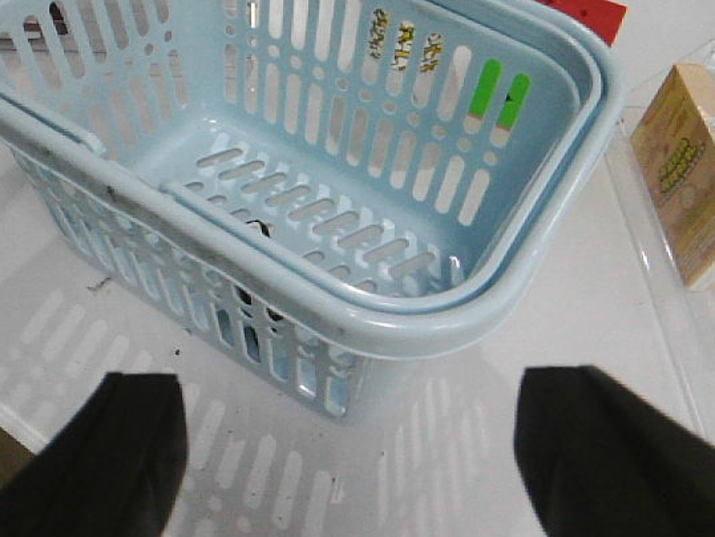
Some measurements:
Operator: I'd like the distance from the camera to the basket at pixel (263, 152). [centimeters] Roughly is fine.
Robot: 51
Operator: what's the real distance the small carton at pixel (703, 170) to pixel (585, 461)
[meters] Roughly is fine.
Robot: 0.45
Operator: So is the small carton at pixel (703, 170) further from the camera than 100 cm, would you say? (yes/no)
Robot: No.
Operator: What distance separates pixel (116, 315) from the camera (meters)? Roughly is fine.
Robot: 0.43
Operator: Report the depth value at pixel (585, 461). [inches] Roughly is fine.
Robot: 3
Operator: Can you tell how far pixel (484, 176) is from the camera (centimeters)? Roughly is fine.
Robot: 44
